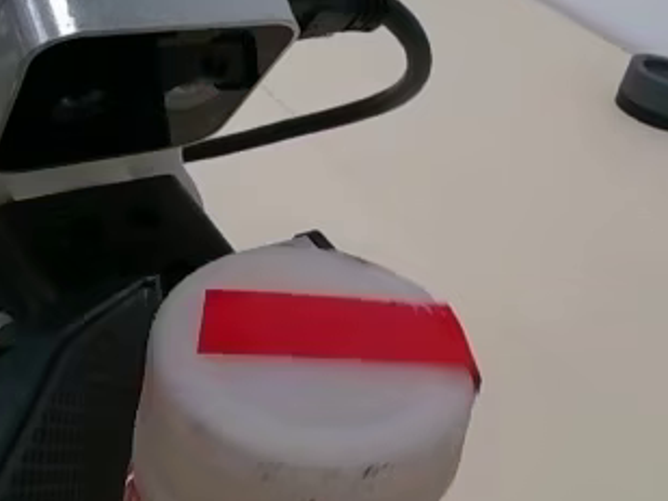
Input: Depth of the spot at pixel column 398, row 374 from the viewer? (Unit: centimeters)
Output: 10 centimeters
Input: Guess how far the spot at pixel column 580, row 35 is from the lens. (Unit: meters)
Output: 0.74 meters
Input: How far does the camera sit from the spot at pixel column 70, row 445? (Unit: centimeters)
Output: 8 centimeters
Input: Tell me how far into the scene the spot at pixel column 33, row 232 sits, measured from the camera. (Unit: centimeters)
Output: 15 centimeters
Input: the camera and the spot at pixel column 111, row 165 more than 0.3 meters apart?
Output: No
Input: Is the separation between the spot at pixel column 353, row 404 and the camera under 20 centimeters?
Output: Yes
